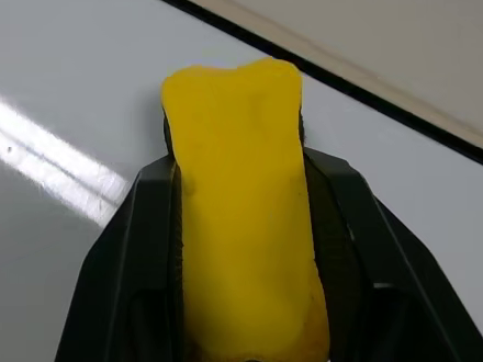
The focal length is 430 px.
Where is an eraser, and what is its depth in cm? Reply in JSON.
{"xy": [240, 196], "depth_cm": 8.9}
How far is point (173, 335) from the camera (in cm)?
6.5
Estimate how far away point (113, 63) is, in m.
0.128
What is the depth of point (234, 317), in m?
0.080
